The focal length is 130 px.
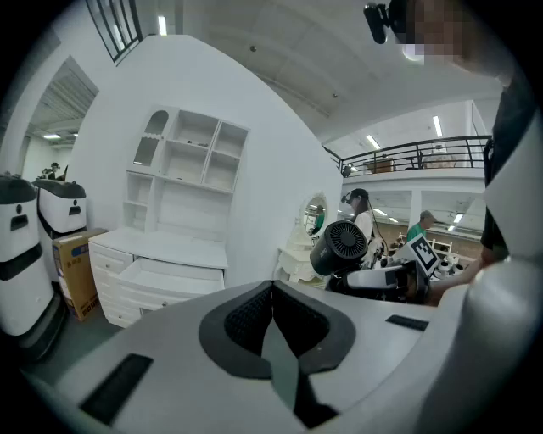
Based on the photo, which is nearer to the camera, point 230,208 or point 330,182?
point 230,208

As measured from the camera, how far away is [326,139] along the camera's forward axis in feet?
15.05

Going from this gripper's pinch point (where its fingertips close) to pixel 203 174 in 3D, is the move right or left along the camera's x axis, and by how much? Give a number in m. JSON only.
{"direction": "left", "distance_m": 0.580}

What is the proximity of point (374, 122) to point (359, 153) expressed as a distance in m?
1.54

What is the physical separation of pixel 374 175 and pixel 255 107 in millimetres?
4124

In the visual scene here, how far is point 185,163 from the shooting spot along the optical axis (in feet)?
3.58

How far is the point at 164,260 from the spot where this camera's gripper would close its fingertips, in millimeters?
862

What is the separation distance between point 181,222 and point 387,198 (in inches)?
226.73

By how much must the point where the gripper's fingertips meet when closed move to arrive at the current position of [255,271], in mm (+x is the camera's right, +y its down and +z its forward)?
(-202, 617, 1429)

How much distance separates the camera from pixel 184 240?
3.347 feet

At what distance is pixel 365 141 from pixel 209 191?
597.7cm

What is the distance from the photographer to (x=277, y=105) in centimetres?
144.7

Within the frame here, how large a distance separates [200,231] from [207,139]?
0.98 metres

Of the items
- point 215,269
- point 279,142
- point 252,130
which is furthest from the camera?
point 279,142

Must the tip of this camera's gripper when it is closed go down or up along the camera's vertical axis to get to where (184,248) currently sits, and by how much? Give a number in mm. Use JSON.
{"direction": "down", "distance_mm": 177}

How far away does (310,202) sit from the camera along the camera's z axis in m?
1.79

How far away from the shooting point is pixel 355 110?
11.212 feet

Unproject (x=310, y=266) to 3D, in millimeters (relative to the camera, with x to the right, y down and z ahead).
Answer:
(418, 519, 1303)

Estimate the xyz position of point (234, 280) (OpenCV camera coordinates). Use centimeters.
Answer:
(-44.0, 75.4, 142.4)

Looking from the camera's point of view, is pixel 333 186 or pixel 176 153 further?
pixel 333 186

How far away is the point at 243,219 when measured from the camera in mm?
1411

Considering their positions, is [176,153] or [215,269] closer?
[215,269]

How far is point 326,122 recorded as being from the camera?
4.53 meters

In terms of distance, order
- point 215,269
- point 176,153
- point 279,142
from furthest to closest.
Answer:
point 279,142
point 176,153
point 215,269

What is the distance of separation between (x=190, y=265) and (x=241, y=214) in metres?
0.79

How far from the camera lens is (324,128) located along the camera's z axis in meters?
4.58

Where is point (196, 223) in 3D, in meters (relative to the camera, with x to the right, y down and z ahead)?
(-0.754, 0.049, 1.189)
